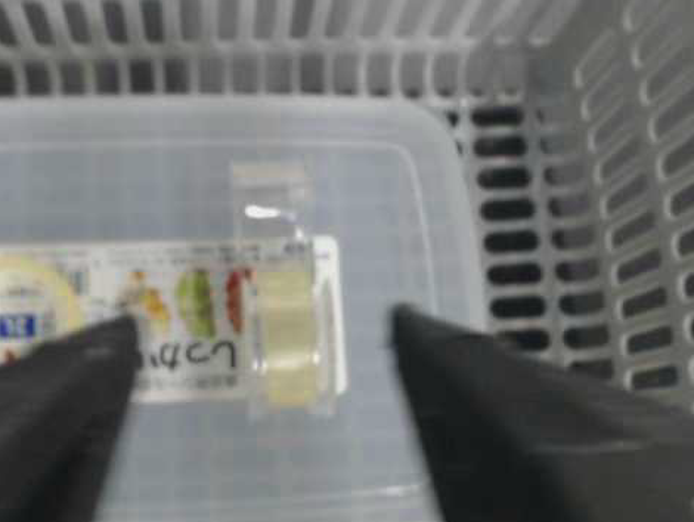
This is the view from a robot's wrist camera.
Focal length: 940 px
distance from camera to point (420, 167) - 31.9 cm.
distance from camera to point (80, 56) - 36.6 cm.
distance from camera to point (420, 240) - 31.2 cm.
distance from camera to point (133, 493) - 28.0 cm.
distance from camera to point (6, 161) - 30.1 cm.
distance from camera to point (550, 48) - 40.1 cm.
